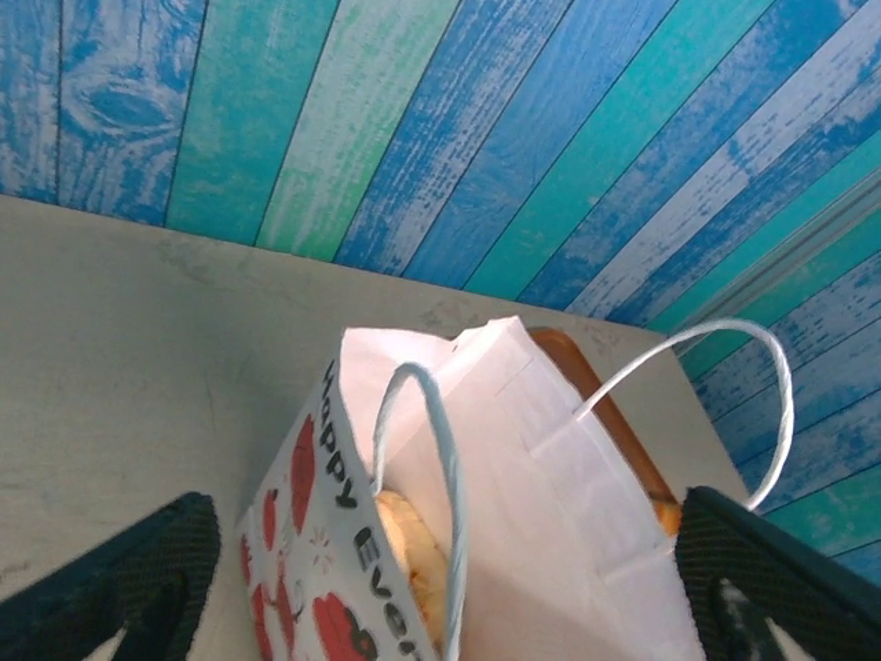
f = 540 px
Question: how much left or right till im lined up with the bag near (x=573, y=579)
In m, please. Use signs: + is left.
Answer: -0.070

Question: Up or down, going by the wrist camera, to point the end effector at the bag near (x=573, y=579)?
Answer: down

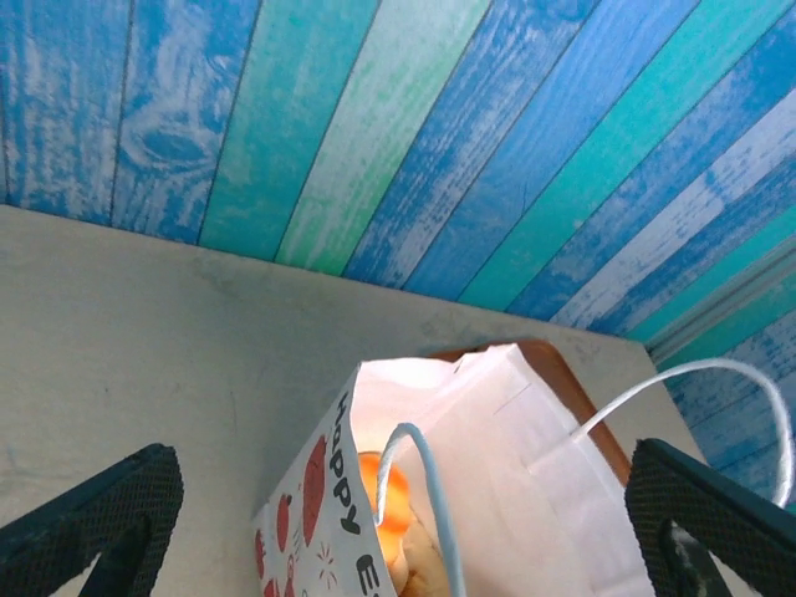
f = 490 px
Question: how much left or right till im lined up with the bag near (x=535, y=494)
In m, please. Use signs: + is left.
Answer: -0.082

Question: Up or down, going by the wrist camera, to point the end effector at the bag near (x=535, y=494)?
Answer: down

